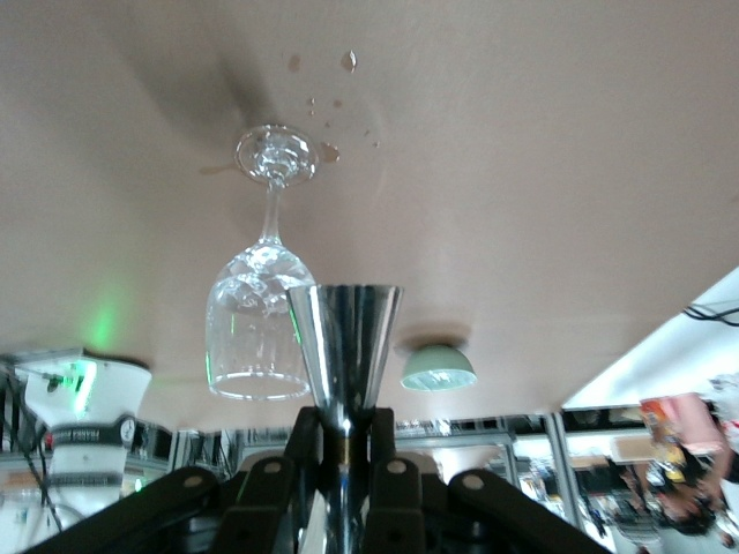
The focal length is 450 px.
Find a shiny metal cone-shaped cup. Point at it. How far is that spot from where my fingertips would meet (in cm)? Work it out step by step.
Where the fingertips would meet: at (345, 451), depth ≈ 16.4 cm
Shiny metal cone-shaped cup: at (342, 322), depth ≈ 13.6 cm
Ahead = object depth - fingertip depth = 13.6 - 16.4 = -2.8 cm
Right of the fingertips ≈ 0.1 cm
Down from the fingertips ≈ -5.0 cm
Total distance = sqrt(ahead^2 + right^2 + down^2) = sqrt((-2.8)^2 + 0.1^2 + (-5.0)^2) = 5.7 cm
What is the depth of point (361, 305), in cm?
13.7
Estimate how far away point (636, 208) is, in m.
0.46
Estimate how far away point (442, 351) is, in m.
0.78
